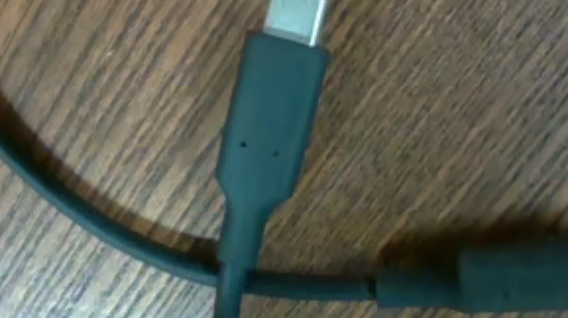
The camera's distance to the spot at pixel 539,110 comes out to 95 millimetres.
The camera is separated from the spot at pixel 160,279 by 110 millimetres.
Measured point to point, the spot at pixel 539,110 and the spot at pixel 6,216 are 92 millimetres apart.
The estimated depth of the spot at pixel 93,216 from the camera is 109 millimetres.
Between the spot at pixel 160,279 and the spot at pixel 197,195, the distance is 17 millimetres.
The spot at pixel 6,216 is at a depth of 115 millimetres.
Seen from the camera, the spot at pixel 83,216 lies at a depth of 109 millimetres.
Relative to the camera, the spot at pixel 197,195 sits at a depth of 107 millimetres.
